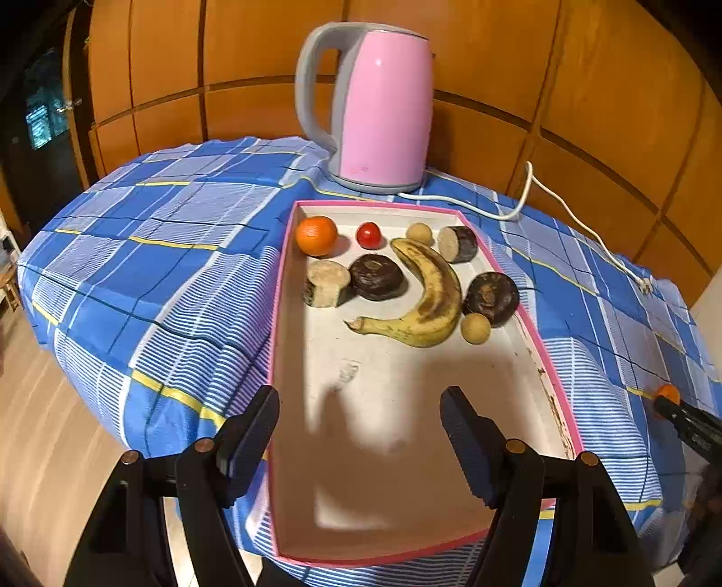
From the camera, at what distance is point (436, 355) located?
0.643 feet

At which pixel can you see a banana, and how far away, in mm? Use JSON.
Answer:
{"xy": [428, 298], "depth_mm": 203}

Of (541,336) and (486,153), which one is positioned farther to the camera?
(486,153)

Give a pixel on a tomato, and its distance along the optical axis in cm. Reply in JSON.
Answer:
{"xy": [369, 234], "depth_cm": 25.6}

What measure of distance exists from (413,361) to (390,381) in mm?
24

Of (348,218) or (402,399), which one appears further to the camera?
(348,218)

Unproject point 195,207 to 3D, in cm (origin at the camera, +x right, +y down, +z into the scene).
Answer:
(-22.9, -15.0, 31.9)

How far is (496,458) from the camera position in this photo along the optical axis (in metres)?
0.066

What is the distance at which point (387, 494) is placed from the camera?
0.429ft

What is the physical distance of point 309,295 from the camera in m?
0.207

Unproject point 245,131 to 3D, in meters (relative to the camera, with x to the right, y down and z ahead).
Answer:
(-0.277, -0.448, 0.530)

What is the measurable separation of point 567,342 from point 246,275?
0.293 metres

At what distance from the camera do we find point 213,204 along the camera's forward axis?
0.323 metres

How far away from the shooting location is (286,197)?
325 millimetres

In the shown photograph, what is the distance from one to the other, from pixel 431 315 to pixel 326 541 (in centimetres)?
15.9

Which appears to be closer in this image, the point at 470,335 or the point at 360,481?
the point at 360,481

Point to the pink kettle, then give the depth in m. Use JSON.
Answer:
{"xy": [383, 108], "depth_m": 0.269}

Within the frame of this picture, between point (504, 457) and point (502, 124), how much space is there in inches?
21.35

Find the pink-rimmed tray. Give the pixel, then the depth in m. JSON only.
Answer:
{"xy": [557, 384], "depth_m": 0.155}

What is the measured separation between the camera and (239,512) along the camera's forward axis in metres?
0.114

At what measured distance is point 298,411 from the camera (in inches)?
6.26
